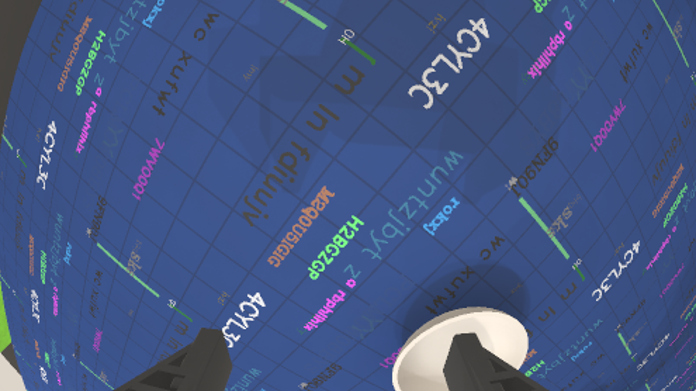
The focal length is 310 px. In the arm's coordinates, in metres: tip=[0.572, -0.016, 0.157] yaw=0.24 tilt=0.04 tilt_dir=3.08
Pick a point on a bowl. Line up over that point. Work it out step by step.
Bowl: at (432, 352)
Where the gripper would land: (345, 260)
Offset right in the image ≈ 0.057 m
Offset up in the image ≈ -0.064 m
Image right, in the arm's axes = (cos(yaw), sin(yaw)) = (cos(0.24), sin(0.24)) = (0.971, 0.238)
Image up, in the arm's axes = (-sin(yaw), cos(yaw)) = (-0.238, 0.971)
Move = offset right * image right + offset up * image up = 0.057 * (0.971, 0.238) + (-0.064) * (-0.238, 0.971) = (0.071, -0.049) m
Target = tip + move = (0.572, -0.016) + (0.071, -0.049) = (0.643, -0.065) m
Distance to move = sqrt(0.071^2 + (-0.049)^2) = 0.086 m
Lined up before the move (within 0.02 m)? 0.086 >= 0.02, so no
